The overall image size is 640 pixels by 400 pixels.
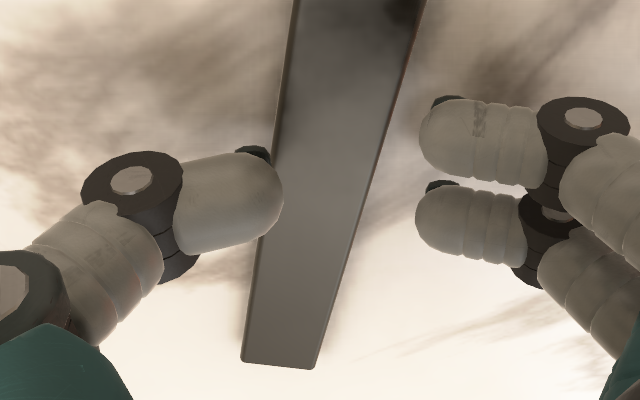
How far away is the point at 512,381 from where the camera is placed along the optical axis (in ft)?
0.719

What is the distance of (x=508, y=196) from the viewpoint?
130 millimetres

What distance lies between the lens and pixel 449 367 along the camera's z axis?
8.42 inches

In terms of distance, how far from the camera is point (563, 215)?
0.122 meters

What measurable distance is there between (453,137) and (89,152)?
0.092m

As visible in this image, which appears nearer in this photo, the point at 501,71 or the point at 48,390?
the point at 48,390

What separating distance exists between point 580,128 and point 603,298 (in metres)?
0.032

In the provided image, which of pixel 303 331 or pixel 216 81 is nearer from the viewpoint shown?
pixel 216 81

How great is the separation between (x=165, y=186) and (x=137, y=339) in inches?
4.23

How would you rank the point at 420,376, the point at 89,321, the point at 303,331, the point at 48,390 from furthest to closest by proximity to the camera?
the point at 420,376 > the point at 303,331 > the point at 89,321 > the point at 48,390

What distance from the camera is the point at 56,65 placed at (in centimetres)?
13.5

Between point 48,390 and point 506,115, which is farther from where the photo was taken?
point 506,115

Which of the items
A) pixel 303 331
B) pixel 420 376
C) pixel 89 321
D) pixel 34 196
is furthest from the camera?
pixel 420 376

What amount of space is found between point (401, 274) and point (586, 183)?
3.36 inches

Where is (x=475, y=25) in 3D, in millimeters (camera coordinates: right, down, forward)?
(33, -37, 126)

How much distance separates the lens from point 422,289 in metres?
0.185

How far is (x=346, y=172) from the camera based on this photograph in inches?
5.66

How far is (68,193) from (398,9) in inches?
3.99

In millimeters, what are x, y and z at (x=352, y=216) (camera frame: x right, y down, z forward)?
(8, 4, 154)

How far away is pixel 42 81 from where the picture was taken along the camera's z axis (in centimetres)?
13.8

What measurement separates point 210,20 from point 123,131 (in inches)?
1.52

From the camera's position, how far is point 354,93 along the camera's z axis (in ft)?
0.423

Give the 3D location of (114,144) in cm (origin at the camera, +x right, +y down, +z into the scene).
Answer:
(-5.2, -1.4, 15.0)
